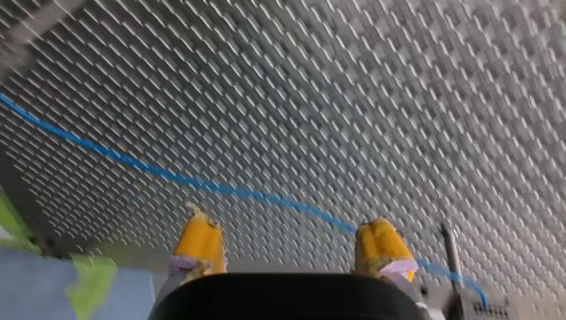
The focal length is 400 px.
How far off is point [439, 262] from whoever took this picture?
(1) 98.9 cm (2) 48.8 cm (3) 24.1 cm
2
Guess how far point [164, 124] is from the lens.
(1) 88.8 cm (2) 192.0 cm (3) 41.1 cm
3
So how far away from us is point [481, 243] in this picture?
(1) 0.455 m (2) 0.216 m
1
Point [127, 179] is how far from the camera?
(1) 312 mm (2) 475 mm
2
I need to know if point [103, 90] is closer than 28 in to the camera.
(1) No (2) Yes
2
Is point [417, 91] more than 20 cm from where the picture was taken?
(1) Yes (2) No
1
